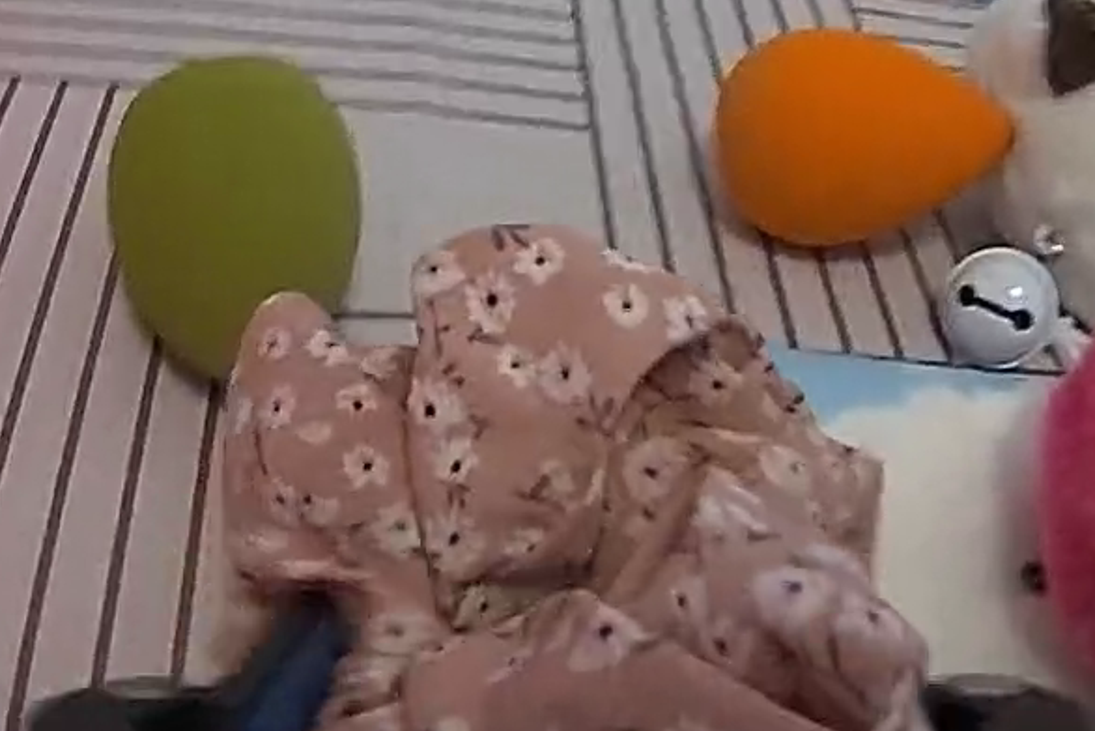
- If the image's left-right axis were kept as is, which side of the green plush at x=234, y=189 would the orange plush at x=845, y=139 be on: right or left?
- right
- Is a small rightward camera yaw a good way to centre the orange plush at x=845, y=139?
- yes
